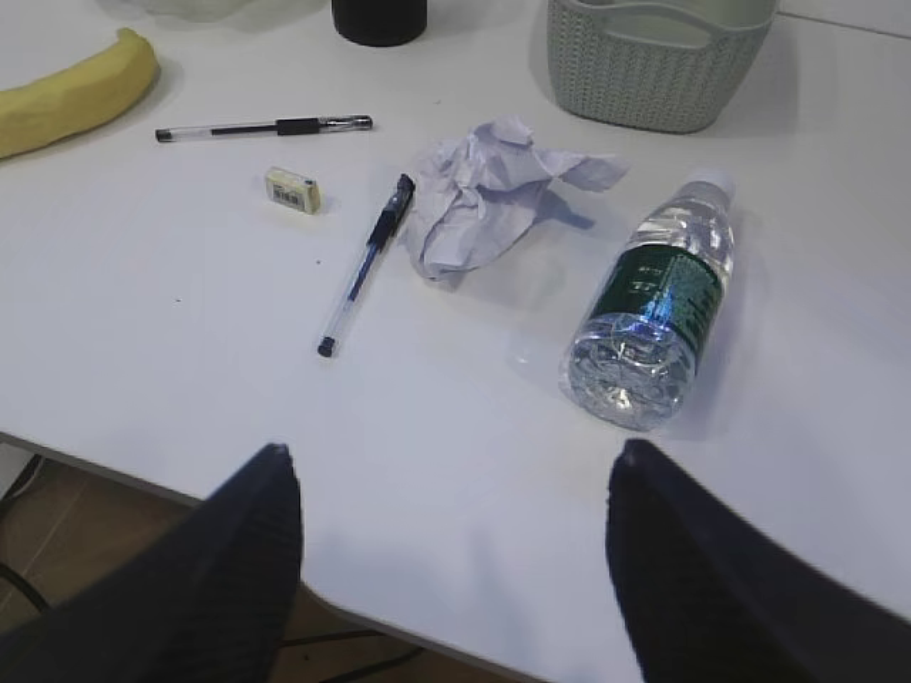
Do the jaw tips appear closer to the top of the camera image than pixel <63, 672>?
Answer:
yes
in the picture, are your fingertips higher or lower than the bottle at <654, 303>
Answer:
lower
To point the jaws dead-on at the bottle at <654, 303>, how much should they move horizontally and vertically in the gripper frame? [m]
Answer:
0.103 m to the right, 0.064 m down
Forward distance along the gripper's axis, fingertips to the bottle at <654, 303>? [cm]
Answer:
21.2 cm
